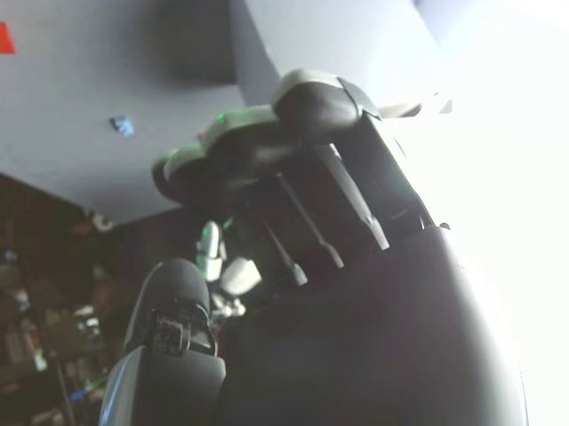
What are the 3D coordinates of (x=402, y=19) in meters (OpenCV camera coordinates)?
(0.085, -0.179, 0.251)

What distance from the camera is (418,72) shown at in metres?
0.242

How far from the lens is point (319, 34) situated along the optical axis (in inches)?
9.18

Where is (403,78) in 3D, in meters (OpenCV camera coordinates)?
(0.080, -0.120, 0.238)

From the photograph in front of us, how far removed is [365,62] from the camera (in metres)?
0.235

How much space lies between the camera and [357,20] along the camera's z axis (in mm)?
243

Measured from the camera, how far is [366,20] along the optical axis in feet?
0.802

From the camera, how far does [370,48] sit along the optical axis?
0.239 meters

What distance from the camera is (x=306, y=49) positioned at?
22.8 cm

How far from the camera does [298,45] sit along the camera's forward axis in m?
0.228

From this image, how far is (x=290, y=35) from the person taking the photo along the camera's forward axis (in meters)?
0.228

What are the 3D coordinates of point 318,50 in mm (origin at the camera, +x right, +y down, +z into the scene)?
(11, -139, 230)
